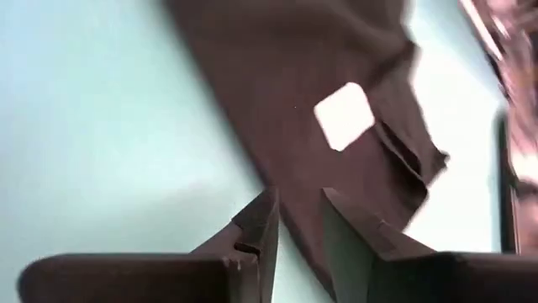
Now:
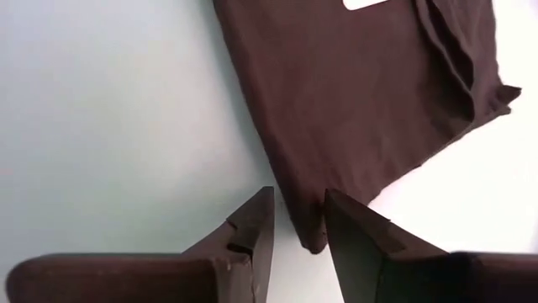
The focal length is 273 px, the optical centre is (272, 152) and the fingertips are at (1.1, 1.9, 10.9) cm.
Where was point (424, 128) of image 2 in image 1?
[395, 207]
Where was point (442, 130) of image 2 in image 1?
[408, 206]
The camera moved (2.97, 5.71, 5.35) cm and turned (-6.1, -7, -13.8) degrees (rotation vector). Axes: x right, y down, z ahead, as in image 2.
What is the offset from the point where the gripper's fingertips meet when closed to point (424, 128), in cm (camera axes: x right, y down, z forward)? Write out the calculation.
In image 1: (395, 207)
Lens distortion: small
Without the rotation = (395, 207) rotated by (6.1, 7, 13.8) degrees = (420, 213)
Disparity in y = 213 - 128 = 85 px
Pixels from centre = 213 - 152 = 61 px
Depth = (focal length * move down - pixels from centre * move ahead) / disparity = (273 * 5.71 - 61 * 5.35) / 85 = (1558.83 - 326.35) / 85 = 1232.48 / 85 = 14.5 cm
Right of the camera = (x - centre x) * depth / focal length = (424 - 272) * 14.5 / 273 = 8.1 cm
Down from the camera = (y - centre y) * depth / focal length = (128 - 152) * 14.5 / 273 = -1.3 cm
Offset = (right, down, depth) - fingertips = (8.1, -1.3, 14.5) - (1.1, 1.9, 10.9) = (7.0, -3.2, 3.6) cm
Is that point where the fingertips would close? no
